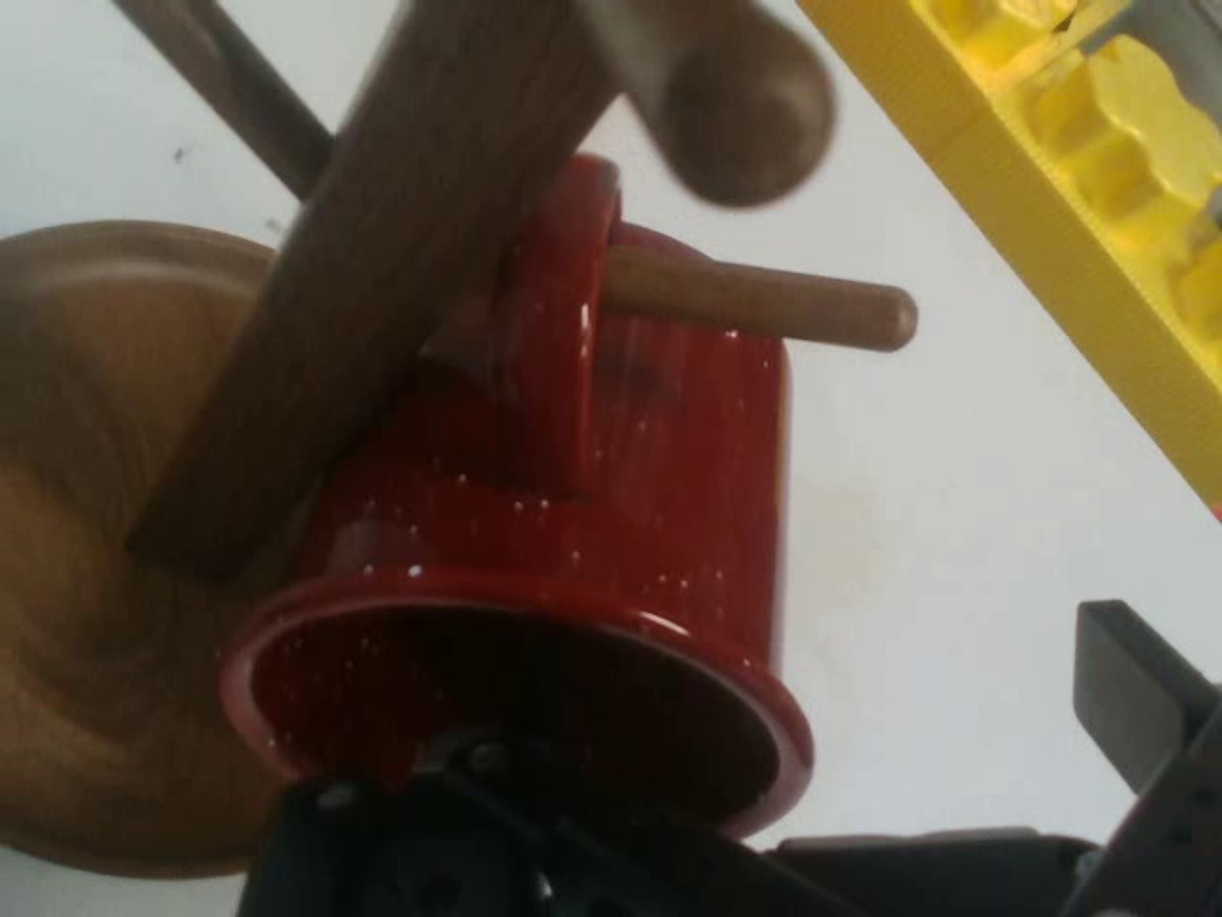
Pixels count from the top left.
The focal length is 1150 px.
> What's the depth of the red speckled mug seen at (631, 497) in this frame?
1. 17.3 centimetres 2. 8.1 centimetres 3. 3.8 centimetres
1
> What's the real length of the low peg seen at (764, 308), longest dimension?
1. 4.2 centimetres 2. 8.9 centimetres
1
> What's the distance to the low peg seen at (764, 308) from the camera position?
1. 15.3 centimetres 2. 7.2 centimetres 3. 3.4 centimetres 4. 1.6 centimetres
1
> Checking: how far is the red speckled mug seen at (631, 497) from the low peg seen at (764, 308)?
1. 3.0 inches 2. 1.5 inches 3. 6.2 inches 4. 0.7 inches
2
